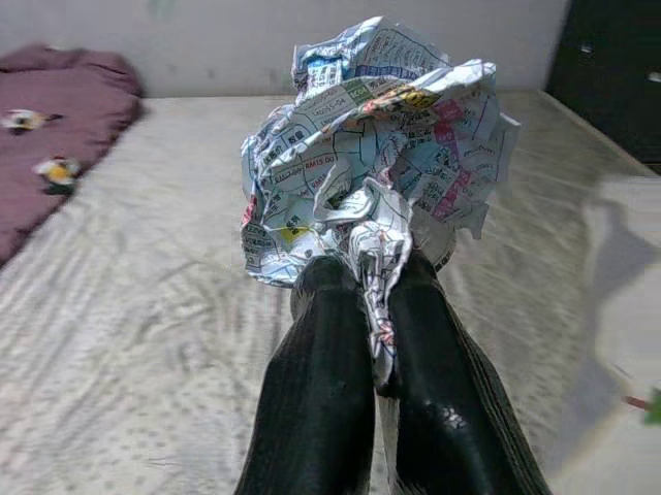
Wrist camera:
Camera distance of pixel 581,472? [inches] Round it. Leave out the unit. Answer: 13
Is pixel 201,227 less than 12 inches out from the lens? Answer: no
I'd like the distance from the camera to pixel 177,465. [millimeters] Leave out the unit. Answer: 421
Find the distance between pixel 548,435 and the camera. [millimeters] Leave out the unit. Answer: 446
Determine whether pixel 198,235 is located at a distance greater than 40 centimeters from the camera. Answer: yes
